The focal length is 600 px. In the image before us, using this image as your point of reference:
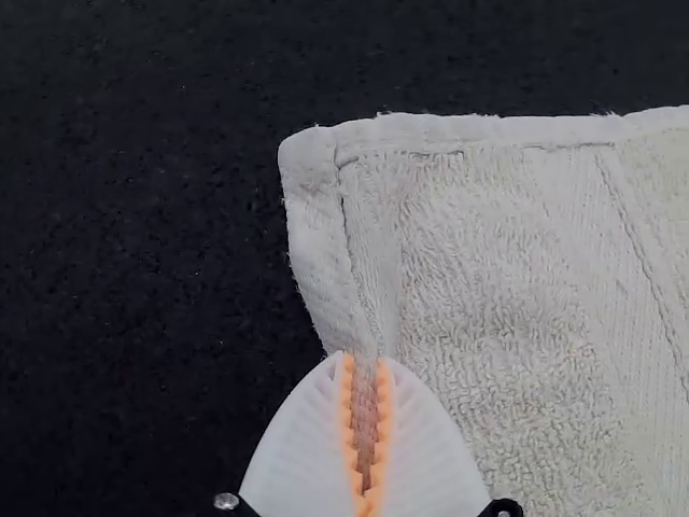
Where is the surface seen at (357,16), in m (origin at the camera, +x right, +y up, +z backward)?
(-0.004, 0.074, -0.161)

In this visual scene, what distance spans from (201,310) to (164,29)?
0.300ft

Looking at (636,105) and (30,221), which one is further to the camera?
(636,105)

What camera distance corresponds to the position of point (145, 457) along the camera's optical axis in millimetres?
106

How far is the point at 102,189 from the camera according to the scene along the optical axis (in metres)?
0.130

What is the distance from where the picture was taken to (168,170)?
13.4 cm

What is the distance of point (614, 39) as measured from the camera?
0.170 m

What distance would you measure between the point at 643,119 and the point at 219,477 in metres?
0.148

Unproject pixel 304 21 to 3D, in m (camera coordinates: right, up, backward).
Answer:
(-0.020, 0.072, -0.159)

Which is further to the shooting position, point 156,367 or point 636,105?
point 636,105

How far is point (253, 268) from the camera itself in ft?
0.411

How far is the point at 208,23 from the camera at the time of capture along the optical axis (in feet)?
0.513

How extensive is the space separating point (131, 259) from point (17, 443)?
52mm

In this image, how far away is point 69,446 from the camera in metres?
0.104

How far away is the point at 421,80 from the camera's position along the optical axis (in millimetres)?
151

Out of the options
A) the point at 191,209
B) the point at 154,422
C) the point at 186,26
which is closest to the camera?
the point at 154,422

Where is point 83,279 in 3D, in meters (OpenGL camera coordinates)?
(-0.065, -0.002, -0.120)

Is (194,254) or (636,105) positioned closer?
(194,254)

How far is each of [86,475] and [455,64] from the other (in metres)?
0.140

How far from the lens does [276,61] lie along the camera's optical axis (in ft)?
0.495

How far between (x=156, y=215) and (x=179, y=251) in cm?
1.1

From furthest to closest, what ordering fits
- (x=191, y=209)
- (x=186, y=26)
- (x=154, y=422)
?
(x=186, y=26)
(x=191, y=209)
(x=154, y=422)
